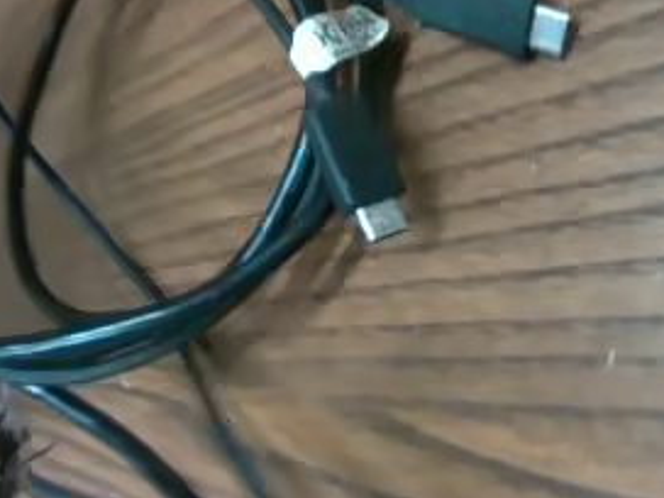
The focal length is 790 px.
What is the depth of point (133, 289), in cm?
21.1
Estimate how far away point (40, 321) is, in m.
0.239
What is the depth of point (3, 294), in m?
0.257
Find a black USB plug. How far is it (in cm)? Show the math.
Position in the image: (350, 137)
Opposite edges: (331, 96), (387, 235)
Size in the image = sqrt((387 - 331)^2 + (235 - 96)^2) = 150 px
True size: about 2.7 cm
Depth = focal length * true size / size in the image = 790 * 2.7 / 150 = 14.2 cm
